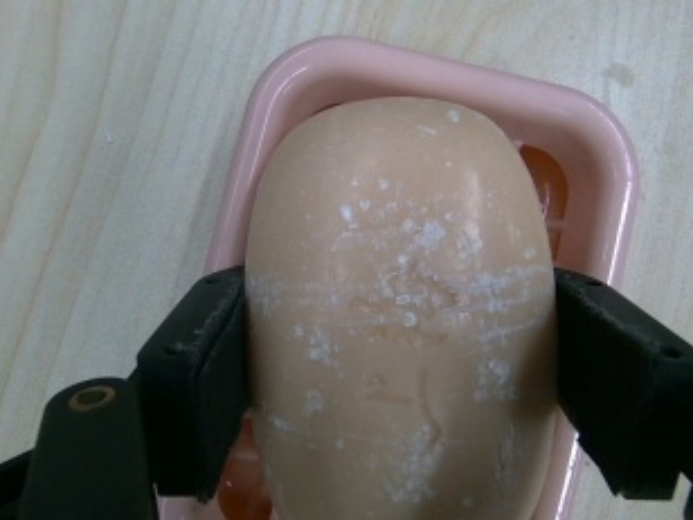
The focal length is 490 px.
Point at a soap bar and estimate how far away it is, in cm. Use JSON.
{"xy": [401, 289], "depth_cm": 7.3}
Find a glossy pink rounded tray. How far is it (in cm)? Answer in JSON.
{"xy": [334, 70], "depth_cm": 10.6}
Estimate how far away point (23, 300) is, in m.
0.132
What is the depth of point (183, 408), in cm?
6.6
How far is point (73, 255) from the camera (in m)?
0.133
